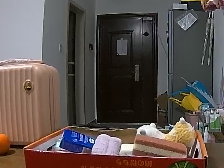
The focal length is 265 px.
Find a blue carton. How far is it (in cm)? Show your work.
Position in the image: (77, 139)
Edge pixels: (61, 137), (92, 147)
Span in pixels = sqrt((92 - 61)**2 + (147 - 137)**2) = 33 px
Physical span ~ 6.6 cm
Depth = focal length * physical span / span in pixels = 265 * 6.6 / 33 = 53.0 cm
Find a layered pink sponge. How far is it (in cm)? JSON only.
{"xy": [158, 146], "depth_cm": 47.3}
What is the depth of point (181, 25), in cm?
309.6
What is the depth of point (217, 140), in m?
2.267
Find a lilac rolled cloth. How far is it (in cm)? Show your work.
Position in the image: (107, 144)
Edge pixels: (94, 143), (121, 145)
Span in pixels = sqrt((121 - 94)**2 + (145 - 143)**2) = 27 px
Physical span ~ 5.4 cm
Depth = focal length * physical span / span in pixels = 265 * 5.4 / 27 = 53.0 cm
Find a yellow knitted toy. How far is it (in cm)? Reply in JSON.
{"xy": [180, 132], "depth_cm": 56.7}
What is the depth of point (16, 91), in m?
0.666
